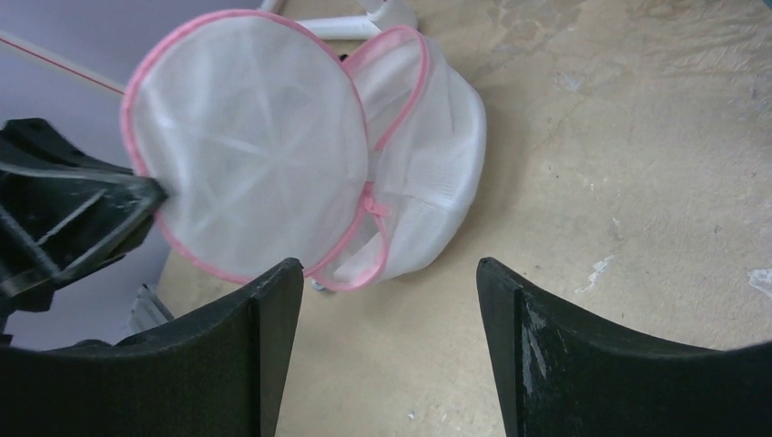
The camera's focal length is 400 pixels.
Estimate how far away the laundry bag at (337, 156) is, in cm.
23.2
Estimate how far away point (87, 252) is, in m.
0.220
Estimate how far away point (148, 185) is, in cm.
21.1
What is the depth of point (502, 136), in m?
0.298
